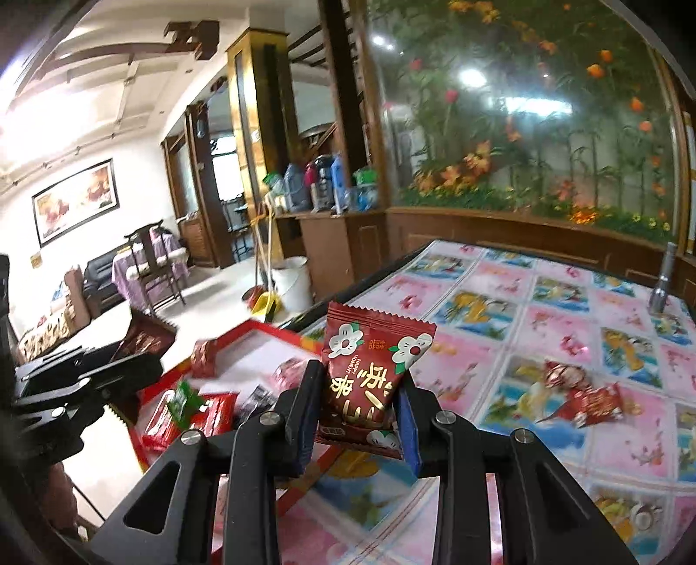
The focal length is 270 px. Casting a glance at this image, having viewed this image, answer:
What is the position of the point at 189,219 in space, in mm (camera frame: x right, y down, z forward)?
(-2658, -1269, 3547)

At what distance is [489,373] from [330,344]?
0.846 feet

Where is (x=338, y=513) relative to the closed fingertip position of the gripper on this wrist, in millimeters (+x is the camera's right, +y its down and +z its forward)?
(-15, 139, 37)

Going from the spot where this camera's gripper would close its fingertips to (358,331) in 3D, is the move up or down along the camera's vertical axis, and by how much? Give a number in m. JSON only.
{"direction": "up", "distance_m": 0.022}

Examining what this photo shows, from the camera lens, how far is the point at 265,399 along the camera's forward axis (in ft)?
0.842

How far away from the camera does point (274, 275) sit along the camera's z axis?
78.91 inches

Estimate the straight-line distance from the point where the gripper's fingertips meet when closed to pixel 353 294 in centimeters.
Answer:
40.7

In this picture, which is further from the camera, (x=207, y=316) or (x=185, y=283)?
(x=185, y=283)

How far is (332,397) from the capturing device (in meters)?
0.105

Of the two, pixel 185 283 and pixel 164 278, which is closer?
pixel 164 278

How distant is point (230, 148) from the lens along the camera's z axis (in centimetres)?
426.3

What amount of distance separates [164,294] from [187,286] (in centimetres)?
53.5

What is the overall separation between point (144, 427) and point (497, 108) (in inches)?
64.54

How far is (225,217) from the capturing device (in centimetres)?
340.9

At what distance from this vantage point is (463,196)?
1.270 meters

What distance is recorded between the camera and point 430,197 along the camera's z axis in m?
1.381

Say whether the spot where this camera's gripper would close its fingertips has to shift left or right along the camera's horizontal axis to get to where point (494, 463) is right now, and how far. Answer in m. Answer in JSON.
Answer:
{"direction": "right", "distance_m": 0.041}

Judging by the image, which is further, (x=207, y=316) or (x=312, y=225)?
(x=207, y=316)

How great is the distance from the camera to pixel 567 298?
400 mm

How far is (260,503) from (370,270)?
168.6 centimetres

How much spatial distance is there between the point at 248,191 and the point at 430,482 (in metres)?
2.479

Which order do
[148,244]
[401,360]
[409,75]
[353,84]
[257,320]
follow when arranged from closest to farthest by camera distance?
[401,360], [257,320], [409,75], [353,84], [148,244]

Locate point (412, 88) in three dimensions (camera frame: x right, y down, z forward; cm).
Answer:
(32.4, -118.5, 113.7)

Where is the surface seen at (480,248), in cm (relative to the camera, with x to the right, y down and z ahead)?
(33.2, -13.3, 64.2)

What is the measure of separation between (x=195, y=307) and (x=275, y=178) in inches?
62.16

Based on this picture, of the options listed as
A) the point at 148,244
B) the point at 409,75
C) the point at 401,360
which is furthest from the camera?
the point at 148,244

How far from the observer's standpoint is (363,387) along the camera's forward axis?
0.333 ft
